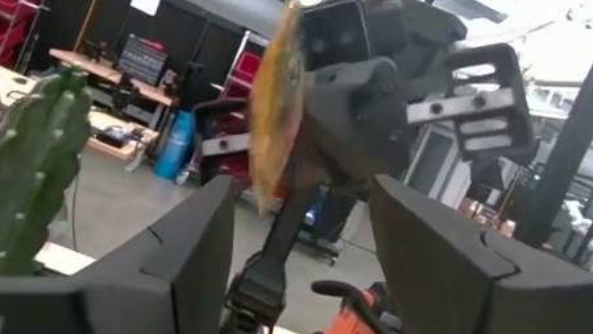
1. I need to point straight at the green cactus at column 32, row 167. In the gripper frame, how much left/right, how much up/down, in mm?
The gripper should go 173 mm to the left and 74 mm down.
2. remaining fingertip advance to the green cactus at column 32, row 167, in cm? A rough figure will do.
Still 17 cm.
